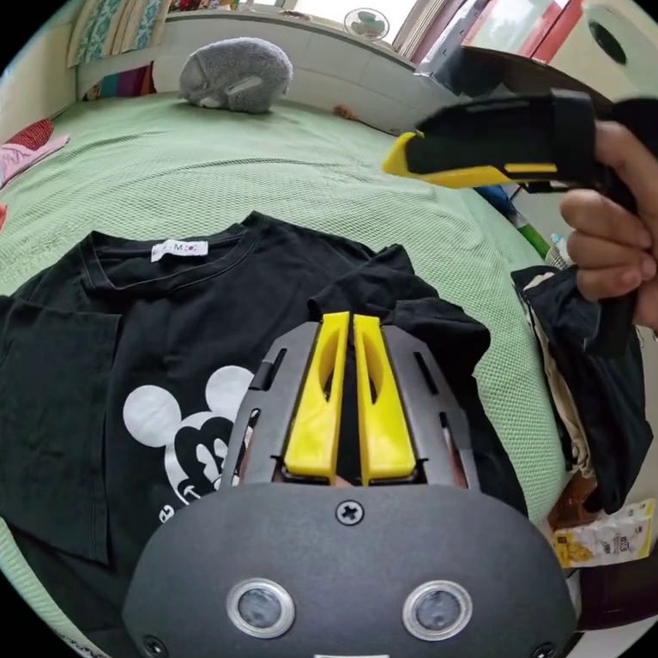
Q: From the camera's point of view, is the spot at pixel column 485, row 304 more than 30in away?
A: no
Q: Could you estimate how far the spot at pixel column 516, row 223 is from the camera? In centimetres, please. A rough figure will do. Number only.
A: 94
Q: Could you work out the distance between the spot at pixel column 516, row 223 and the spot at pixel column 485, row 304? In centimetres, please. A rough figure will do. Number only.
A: 102
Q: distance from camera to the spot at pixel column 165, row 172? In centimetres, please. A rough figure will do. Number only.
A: 32
